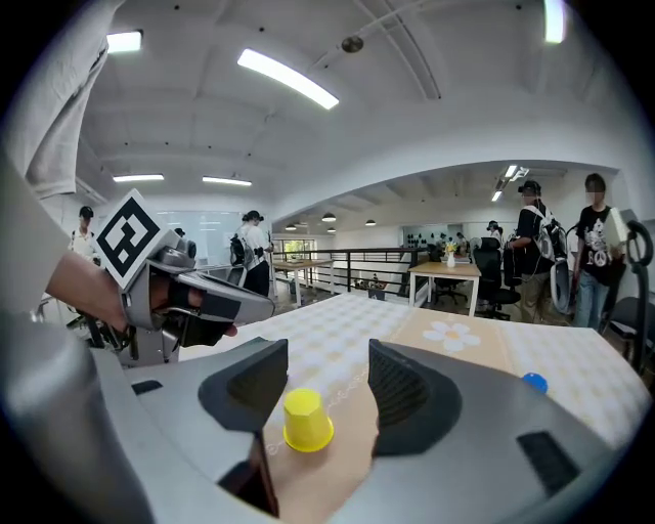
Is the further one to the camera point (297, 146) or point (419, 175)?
point (297, 146)

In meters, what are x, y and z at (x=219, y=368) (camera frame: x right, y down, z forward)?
(-0.047, 0.044, 0.051)

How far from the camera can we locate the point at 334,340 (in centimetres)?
42.5

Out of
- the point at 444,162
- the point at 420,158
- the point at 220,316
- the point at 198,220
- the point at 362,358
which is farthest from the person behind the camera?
the point at 198,220

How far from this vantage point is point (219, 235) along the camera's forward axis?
366.9cm

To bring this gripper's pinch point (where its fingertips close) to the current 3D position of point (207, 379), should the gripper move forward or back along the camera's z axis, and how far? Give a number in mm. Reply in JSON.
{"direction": "back", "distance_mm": 63}

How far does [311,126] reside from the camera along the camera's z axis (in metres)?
2.083

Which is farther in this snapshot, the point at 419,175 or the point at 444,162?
the point at 419,175

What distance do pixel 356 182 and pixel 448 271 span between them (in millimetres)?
2097

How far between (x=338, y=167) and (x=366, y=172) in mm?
669

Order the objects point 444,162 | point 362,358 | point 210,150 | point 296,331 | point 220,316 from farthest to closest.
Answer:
point 210,150
point 444,162
point 296,331
point 362,358
point 220,316

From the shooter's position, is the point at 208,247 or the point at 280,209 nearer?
the point at 208,247

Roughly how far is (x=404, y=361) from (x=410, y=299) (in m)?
1.957

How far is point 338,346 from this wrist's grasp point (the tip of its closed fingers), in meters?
0.333

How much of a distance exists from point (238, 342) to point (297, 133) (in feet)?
10.629

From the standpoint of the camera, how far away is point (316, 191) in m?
3.261

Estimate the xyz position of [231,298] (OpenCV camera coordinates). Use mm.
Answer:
(-89, 29, 128)

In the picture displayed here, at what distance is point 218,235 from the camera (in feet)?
11.977

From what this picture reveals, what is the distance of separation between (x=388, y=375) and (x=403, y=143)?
112.06 inches

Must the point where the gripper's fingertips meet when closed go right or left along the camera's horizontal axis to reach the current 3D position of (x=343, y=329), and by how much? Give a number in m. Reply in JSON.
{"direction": "right", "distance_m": 0.059}

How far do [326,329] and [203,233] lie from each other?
4422 millimetres

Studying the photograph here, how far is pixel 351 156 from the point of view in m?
2.472

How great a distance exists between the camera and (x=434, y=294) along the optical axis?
245.2 cm

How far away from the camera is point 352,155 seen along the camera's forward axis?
2.450 meters

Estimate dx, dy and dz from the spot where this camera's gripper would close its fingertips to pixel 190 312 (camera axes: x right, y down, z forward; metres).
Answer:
(-0.114, -0.013, 0.001)

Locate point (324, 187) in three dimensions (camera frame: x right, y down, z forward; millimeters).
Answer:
(-58, -1691, 3076)

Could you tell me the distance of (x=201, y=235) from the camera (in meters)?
3.288
